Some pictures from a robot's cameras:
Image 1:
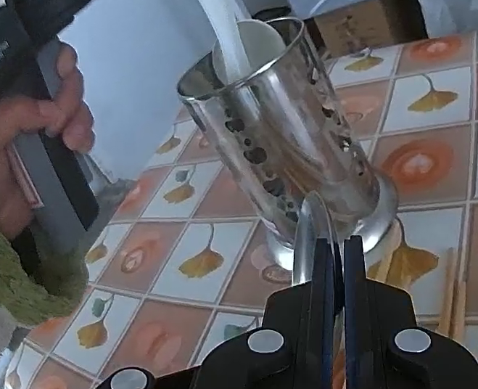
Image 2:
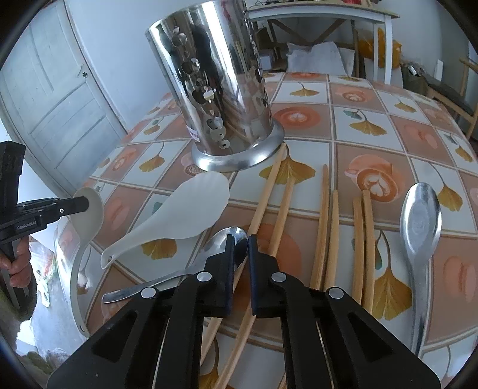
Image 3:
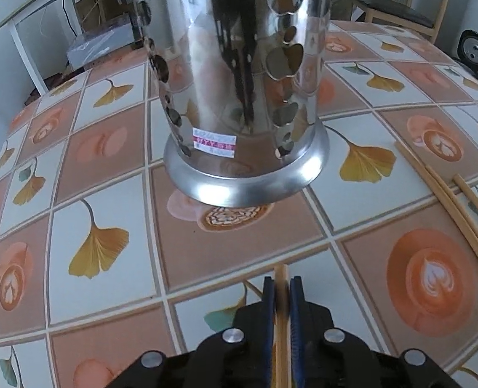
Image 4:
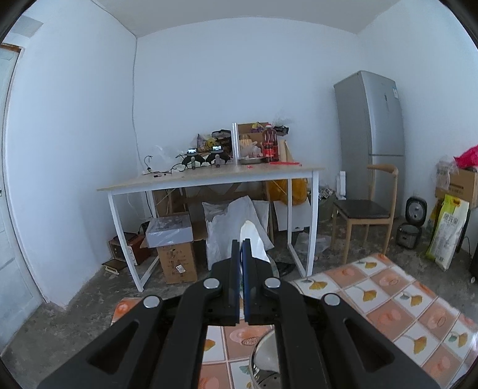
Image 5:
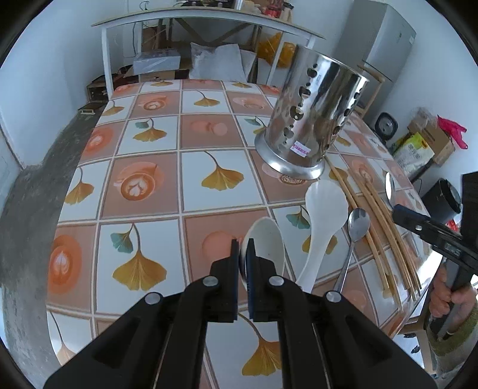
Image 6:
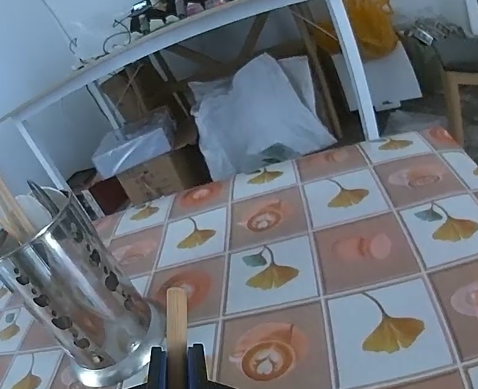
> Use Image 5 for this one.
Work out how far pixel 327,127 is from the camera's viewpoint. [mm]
The camera is 189mm from pixel 327,127.
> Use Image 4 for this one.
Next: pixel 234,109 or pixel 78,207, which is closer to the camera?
Pixel 78,207, it seems.
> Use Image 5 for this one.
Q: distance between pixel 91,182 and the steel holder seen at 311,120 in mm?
About 280mm apart.
